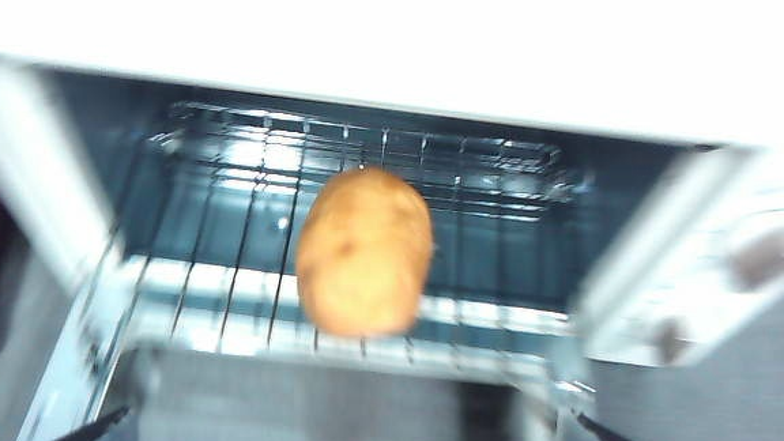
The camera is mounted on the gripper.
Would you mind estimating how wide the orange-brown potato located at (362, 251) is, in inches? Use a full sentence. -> The physical width of the orange-brown potato located at (362, 251) comes out to 2.3 inches.
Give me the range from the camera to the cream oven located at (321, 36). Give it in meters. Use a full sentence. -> Looking through the camera, the cream oven located at (321, 36) is about 0.219 meters away.
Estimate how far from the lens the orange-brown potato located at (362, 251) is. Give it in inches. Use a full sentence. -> Looking through the camera, the orange-brown potato located at (362, 251) is about 10.2 inches away.
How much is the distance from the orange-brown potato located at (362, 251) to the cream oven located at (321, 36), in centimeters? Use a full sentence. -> Going straight from the orange-brown potato located at (362, 251) to the cream oven located at (321, 36) covers 8.4 centimeters.
